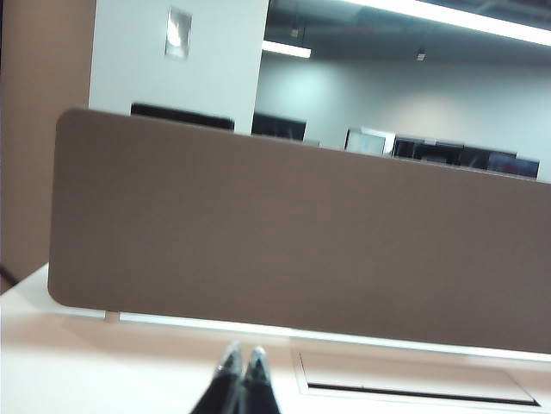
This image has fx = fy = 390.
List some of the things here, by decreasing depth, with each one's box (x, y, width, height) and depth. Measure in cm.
white linear ceiling light: [262, 41, 49, 18]; 465.2 cm
black computer monitor: [251, 113, 55, 28]; 384.9 cm
black computer monitor: [487, 153, 52, 26]; 374.4 cm
black computer monitor: [393, 137, 70, 28]; 366.3 cm
silver wall plate: [164, 7, 28, 53]; 193.7 cm
brown desk divider panel: [49, 110, 502, 243]; 61.5 cm

